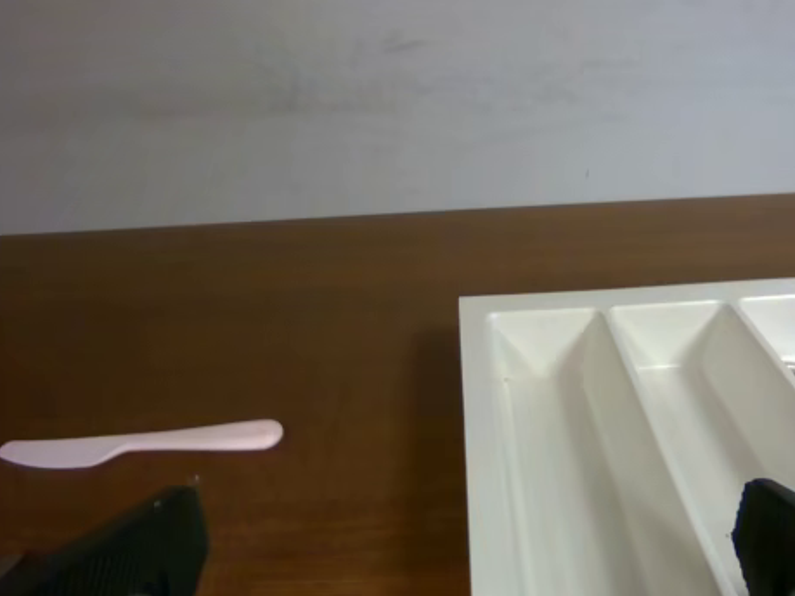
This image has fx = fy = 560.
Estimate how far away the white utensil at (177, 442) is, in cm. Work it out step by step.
Physical size ~ 17.0 cm
Endpoints: (2, 458), (280, 434)
Size in the image = sqrt((280 - 2)**2 + (458 - 434)**2) = 279 px
Depth = focal length * physical size / size in the image = 560 * 17.0 / 279 = 34.1 cm
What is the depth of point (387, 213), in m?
0.617
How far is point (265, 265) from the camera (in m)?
0.528
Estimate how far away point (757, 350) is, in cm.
32.6
